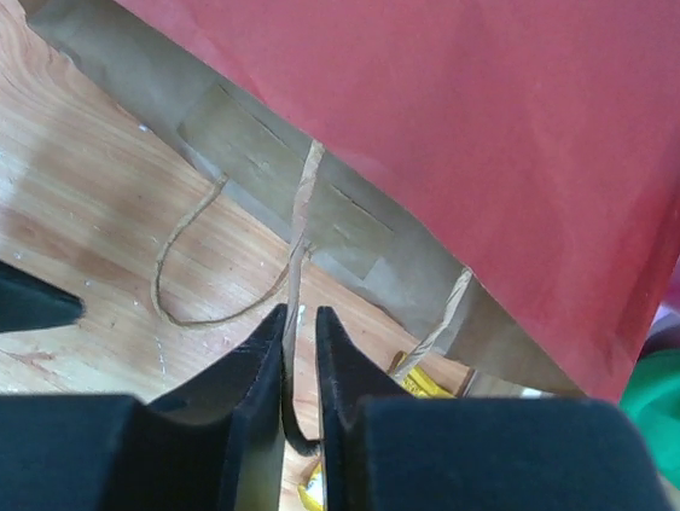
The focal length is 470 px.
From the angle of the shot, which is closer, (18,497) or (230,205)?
(18,497)

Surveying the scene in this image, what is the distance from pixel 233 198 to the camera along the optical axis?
0.981 feet

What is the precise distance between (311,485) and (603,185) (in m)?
0.266

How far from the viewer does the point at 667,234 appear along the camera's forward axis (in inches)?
9.26

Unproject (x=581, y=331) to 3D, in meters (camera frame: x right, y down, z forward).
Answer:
(0.106, 0.033, 0.209)

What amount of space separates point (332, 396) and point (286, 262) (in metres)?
0.242

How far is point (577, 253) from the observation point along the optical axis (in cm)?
20.4

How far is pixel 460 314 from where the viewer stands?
330 mm

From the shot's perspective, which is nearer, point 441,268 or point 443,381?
point 441,268

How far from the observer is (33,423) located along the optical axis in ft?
0.103

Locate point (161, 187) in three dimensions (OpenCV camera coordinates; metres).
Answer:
(-0.110, -0.041, 0.283)

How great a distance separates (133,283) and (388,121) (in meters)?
0.197

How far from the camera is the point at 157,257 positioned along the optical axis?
0.937 feet

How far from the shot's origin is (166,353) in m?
0.293

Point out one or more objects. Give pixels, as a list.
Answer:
- thin twisted paper handle (303, 198)

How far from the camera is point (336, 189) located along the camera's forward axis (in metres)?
0.319

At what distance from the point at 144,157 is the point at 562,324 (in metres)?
0.243

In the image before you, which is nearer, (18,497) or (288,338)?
(18,497)
